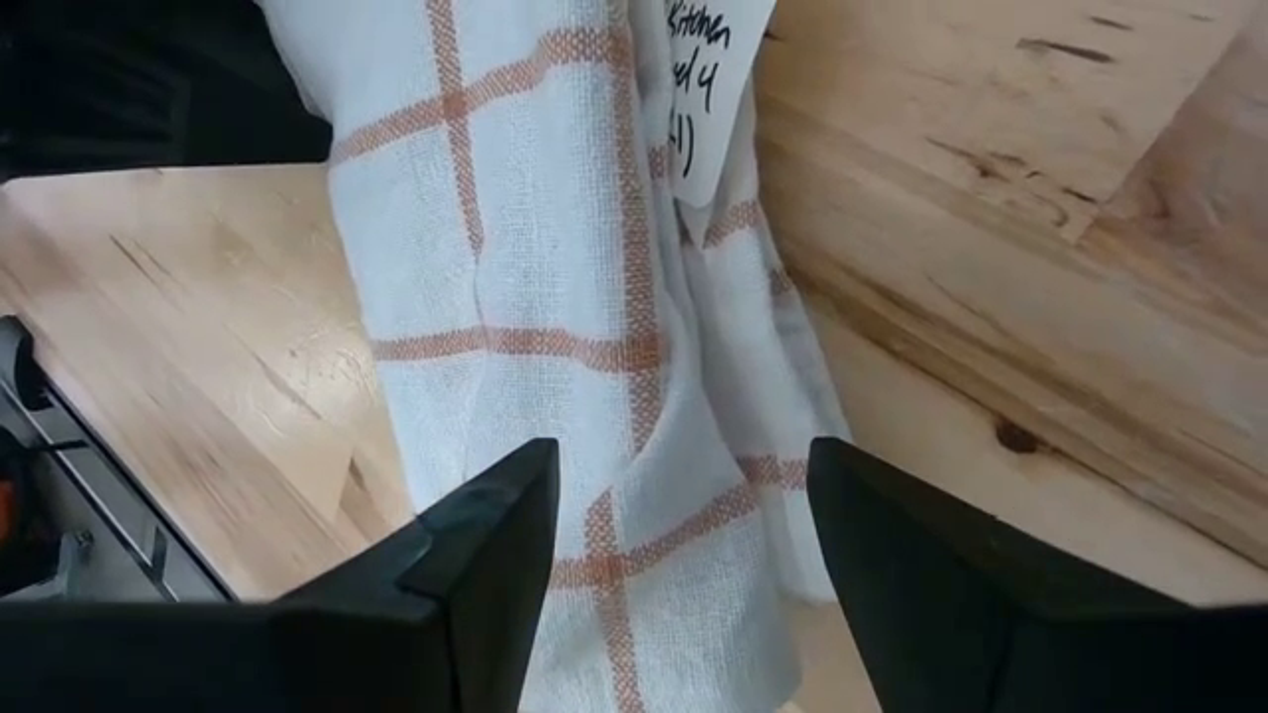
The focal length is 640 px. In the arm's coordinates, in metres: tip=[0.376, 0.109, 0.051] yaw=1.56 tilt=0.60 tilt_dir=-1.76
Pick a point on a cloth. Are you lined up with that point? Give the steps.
Cloth: pixel (684, 545)
Where the gripper would land, going straight down: (771, 408)
Error right in the image ~ -0.009 m
Error up in the image ~ -0.025 m
Image right, in the arm's axes = (cos(yaw), sin(yaw)) = (cos(1.56), sin(1.56)) = (0.011, 1.000)
Image up, in the arm's axes = (-sin(yaw), cos(yaw)) = (-1.000, 0.011)
Move = error right * image right + error up * image up = -0.009 * (0.011, 1.000) + (-0.025) * (-1.000, 0.011) = (0.025, -0.009) m
New position = tip + move = (0.376, 0.109) + (0.025, -0.009) = (0.401, 0.100) m
Distance to move = sqrt(0.025**2 + (-0.009)**2) = 0.027 m
Lined up (within 0.02 m)? 0.027 >= 0.02, so no
